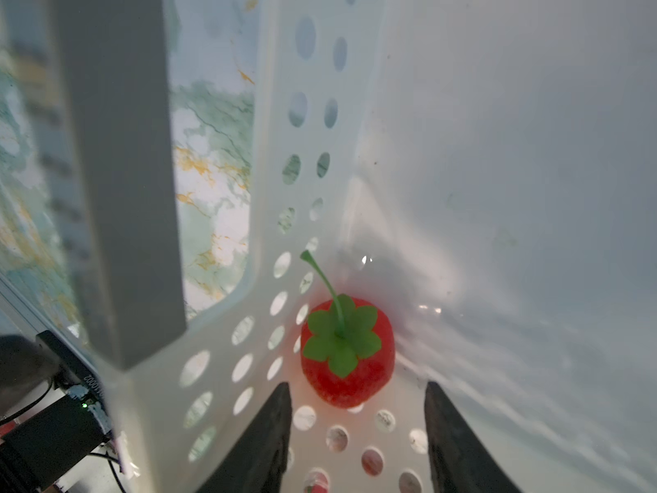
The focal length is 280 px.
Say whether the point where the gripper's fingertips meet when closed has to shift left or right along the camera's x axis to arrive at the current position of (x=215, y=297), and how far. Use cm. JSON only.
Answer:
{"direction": "left", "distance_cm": 7.4}

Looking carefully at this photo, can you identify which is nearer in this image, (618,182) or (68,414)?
(618,182)

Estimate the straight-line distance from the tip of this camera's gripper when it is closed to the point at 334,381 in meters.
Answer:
0.016

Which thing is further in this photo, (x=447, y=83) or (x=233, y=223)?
(x=233, y=223)

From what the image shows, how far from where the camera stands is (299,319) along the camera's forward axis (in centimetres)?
11.8

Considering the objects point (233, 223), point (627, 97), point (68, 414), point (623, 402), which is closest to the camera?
point (627, 97)

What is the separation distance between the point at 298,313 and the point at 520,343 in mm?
88

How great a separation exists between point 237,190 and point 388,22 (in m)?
0.092

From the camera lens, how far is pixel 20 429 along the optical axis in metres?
0.292

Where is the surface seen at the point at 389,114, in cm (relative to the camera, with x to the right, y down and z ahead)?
(2.2, -4.4, 9.7)

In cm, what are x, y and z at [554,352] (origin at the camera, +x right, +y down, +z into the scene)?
(8.5, 3.7, 9.9)

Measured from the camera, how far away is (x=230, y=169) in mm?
136

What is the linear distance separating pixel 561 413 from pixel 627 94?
0.352 feet

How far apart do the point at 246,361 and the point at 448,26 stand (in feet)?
0.391

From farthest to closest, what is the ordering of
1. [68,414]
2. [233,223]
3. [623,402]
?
[68,414] → [233,223] → [623,402]

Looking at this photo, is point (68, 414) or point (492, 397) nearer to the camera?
point (492, 397)

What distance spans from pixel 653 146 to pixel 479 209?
46 mm

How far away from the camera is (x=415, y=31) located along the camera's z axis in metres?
0.086

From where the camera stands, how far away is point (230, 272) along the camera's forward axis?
0.159 m

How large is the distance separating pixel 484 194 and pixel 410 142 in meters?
0.031

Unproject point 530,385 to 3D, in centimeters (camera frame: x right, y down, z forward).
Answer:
(8.1, 5.2, 10.6)

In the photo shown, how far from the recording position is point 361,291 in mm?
126

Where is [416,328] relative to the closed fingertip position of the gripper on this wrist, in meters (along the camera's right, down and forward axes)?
(0.033, -0.016, 0.024)

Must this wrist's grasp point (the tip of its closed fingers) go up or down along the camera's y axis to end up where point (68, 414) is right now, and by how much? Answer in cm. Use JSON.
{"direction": "down", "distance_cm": 11.4}

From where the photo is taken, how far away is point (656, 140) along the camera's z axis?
70 mm

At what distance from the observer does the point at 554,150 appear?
0.080 metres

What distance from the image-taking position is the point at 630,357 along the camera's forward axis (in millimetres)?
89
